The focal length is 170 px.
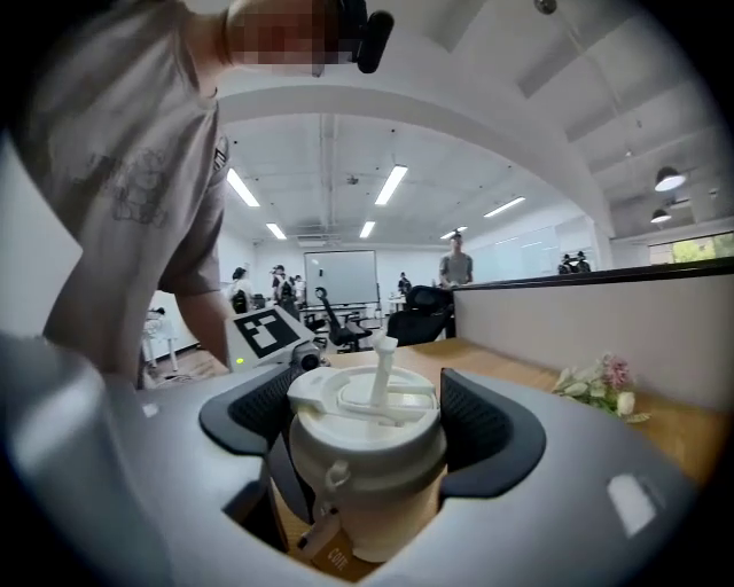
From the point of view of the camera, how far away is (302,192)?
3449mm

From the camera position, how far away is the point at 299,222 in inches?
188.66

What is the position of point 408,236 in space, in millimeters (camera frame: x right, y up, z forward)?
(1446, 1751, 5658)

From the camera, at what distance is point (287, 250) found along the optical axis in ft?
17.364

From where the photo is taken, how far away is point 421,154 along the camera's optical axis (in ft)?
9.198

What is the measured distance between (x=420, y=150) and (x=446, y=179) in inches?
48.56

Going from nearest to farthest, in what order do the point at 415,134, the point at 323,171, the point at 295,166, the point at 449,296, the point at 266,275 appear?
the point at 449,296, the point at 415,134, the point at 295,166, the point at 323,171, the point at 266,275

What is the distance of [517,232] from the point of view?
12.640 feet

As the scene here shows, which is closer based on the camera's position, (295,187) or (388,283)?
(295,187)

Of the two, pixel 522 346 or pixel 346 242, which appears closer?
pixel 522 346

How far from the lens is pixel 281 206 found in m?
3.799

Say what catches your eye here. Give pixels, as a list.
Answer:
- lid (367, 414)
- flip spout (381, 373)

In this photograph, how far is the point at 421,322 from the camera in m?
0.946

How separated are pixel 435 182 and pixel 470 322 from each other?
13.810ft

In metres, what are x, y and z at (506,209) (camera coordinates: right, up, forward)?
(4.213, 2.379, 4.101)

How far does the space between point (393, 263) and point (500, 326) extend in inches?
199.38

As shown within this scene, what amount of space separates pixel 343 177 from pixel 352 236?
2.277 metres

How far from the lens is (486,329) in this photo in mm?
611
